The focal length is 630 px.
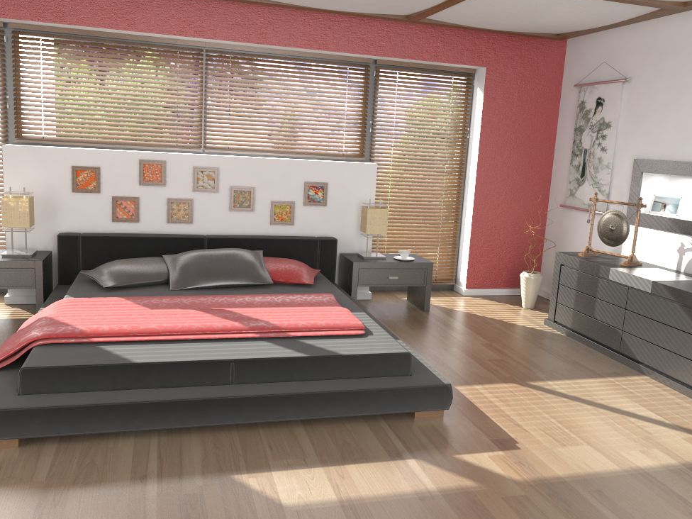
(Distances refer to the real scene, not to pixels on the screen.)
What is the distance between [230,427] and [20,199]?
2.58m

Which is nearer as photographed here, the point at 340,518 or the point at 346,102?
the point at 340,518

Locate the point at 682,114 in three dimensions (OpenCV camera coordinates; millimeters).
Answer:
(2411, -1039, 4496)

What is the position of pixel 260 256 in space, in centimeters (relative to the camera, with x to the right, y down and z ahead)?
(-64, -2, 473)

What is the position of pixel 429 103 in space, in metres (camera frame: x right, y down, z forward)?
(0.76, -1.42, 5.73)

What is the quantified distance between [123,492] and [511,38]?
492 cm

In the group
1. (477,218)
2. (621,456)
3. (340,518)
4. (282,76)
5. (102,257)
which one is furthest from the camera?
(477,218)

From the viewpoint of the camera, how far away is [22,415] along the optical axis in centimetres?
264

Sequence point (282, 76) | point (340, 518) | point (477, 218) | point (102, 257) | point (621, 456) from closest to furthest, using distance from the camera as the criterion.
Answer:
1. point (340, 518)
2. point (621, 456)
3. point (102, 257)
4. point (282, 76)
5. point (477, 218)

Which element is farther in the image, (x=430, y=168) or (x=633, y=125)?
(x=430, y=168)

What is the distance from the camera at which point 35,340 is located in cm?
309

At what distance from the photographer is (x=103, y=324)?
3.25 meters

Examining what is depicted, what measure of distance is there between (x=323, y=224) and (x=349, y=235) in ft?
0.83

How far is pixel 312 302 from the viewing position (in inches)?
159

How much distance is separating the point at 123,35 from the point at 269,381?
10.8ft

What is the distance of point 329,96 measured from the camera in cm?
547

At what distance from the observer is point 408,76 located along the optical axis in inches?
224

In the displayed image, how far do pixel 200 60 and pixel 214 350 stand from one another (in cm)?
292

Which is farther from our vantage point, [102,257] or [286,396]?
[102,257]

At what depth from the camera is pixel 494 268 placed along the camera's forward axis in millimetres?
6032

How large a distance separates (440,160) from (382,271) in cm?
137

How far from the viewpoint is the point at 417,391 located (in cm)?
313

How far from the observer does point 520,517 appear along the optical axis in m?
2.39
